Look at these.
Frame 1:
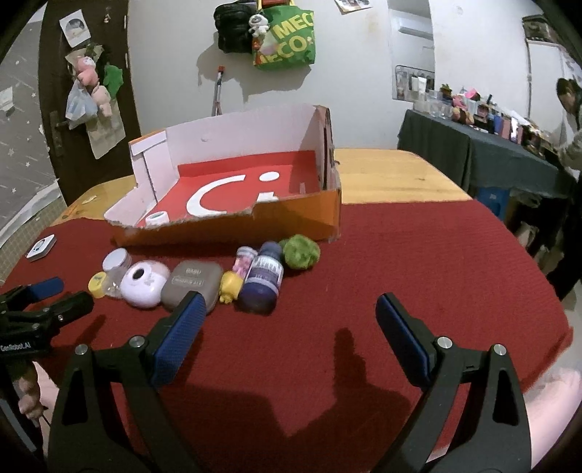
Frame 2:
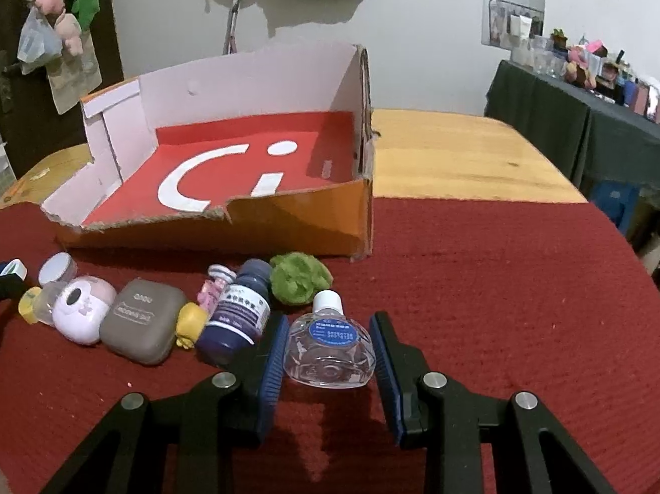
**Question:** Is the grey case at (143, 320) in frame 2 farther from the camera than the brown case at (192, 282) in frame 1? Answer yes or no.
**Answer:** No

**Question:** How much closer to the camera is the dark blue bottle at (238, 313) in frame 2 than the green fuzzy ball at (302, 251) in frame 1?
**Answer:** 4.1cm

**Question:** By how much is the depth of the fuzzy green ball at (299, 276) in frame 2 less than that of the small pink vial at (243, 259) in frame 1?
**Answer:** 3.0cm

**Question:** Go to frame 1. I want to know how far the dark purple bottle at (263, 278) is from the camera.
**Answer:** 15.1cm

